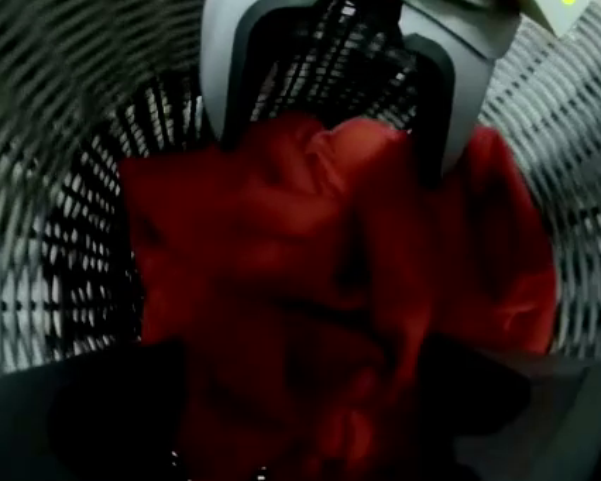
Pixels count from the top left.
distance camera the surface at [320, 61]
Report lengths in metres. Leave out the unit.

0.154

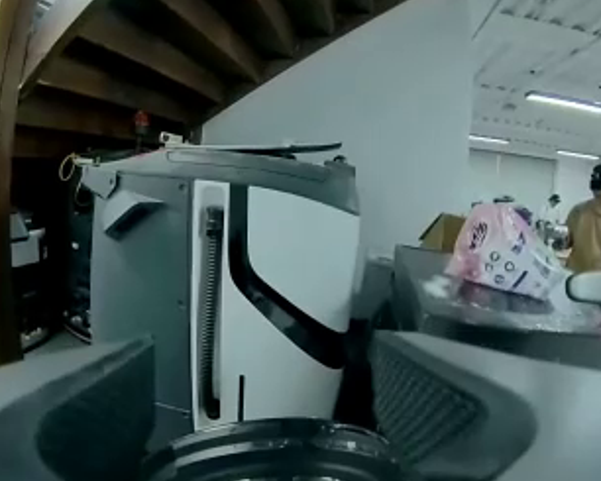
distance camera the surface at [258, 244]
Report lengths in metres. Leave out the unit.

0.587

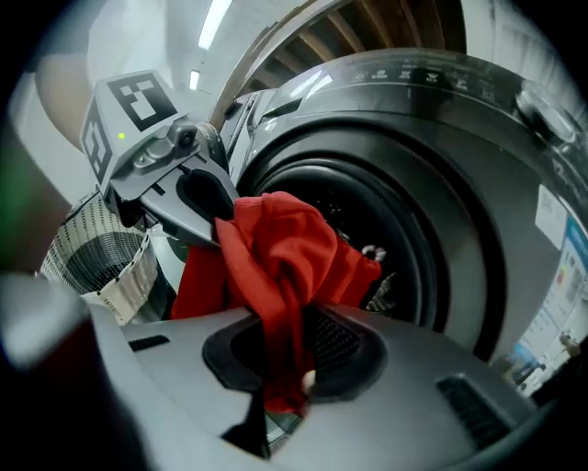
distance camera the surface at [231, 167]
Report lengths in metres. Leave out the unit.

0.597

